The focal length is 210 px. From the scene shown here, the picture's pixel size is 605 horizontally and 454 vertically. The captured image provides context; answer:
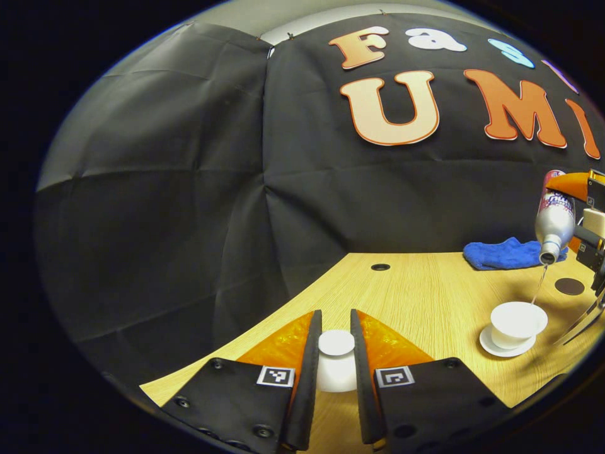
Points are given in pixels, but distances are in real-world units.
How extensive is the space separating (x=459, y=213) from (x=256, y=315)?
2.539 feet

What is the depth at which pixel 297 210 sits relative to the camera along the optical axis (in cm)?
72.4

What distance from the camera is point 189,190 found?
0.46 m

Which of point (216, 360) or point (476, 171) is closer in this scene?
point (216, 360)

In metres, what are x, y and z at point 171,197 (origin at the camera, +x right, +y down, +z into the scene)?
(-0.327, -0.083, 0.419)

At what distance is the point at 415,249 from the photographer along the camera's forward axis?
23.30 inches

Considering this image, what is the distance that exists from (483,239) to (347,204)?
1.585 ft

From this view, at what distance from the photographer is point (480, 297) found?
24.8cm

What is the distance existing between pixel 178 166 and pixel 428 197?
2.336 feet

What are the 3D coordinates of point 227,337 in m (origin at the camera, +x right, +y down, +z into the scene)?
(-0.252, 0.385, 0.517)

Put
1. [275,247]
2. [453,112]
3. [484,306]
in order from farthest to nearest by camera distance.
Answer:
[275,247], [453,112], [484,306]

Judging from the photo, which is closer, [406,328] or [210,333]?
[406,328]

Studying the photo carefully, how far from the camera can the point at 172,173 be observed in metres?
0.41

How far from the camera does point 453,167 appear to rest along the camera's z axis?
1.461 ft

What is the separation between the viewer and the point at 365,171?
0.61 m

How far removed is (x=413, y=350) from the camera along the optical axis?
3.00 inches

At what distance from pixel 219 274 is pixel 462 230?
752 mm
